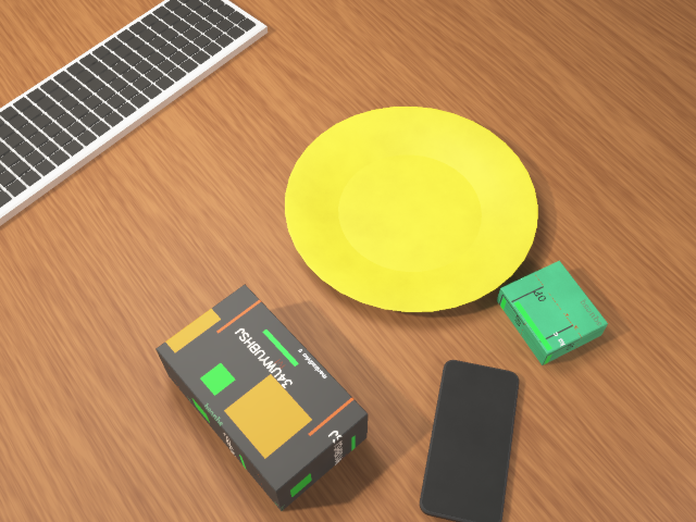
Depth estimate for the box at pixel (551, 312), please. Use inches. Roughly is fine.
Maybe 31 inches.
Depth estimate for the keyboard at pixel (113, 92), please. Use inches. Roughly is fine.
Maybe 37 inches.
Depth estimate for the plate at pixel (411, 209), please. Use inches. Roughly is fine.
Maybe 34 inches.
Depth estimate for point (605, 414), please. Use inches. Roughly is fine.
Maybe 30 inches.
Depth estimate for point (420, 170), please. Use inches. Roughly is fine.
Maybe 35 inches.
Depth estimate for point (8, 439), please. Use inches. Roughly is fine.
Maybe 29 inches.
